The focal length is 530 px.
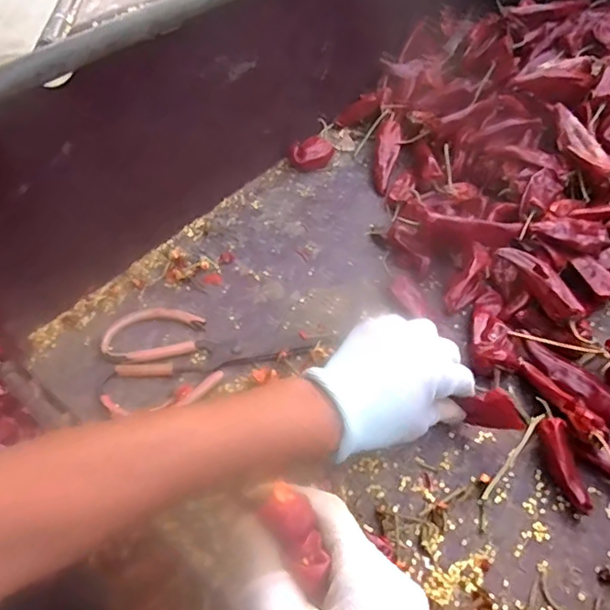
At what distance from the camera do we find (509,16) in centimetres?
65.7

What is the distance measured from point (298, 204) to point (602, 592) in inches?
17.15

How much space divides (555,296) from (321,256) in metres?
0.22

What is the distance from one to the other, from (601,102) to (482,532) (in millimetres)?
461

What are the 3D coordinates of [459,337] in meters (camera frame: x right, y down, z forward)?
(0.140, 0.029, 0.485)

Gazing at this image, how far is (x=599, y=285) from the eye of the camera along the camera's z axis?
0.49m

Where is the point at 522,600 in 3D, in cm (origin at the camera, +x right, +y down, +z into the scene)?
(14.4, 19.6, 35.5)

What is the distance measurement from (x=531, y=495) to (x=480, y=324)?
0.15m

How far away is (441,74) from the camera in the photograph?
664mm

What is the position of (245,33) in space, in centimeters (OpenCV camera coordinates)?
(-5.3, -24.4, 48.1)

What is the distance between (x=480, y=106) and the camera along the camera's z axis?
61.1 cm

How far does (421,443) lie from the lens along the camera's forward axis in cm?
42.2

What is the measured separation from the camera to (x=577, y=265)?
1.639ft

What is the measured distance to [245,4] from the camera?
1.493ft

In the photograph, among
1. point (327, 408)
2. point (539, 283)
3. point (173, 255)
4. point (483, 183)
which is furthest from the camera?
point (483, 183)

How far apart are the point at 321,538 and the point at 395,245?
0.35m

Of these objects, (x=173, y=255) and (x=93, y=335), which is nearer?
(x=93, y=335)

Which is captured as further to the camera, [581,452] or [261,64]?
[261,64]

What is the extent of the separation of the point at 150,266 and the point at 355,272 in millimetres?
203

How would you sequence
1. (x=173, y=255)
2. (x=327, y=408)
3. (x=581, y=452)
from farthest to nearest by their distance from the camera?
(x=173, y=255) > (x=581, y=452) > (x=327, y=408)

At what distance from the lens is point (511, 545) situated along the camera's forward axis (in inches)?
14.85

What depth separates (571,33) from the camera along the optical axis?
24.94 inches

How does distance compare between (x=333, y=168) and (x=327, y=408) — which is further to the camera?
(x=333, y=168)
